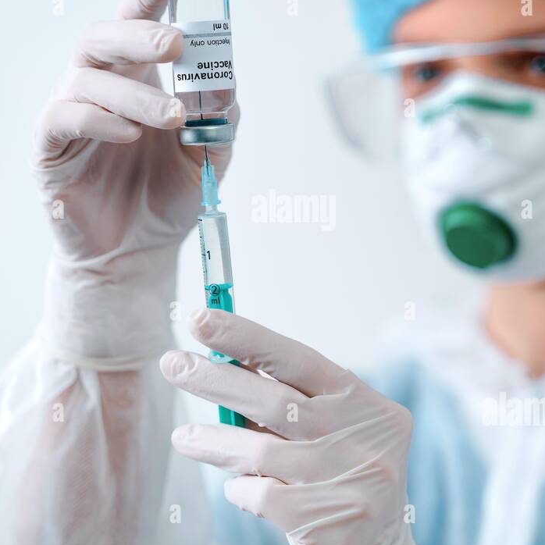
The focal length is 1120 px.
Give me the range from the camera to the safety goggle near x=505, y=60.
536 mm
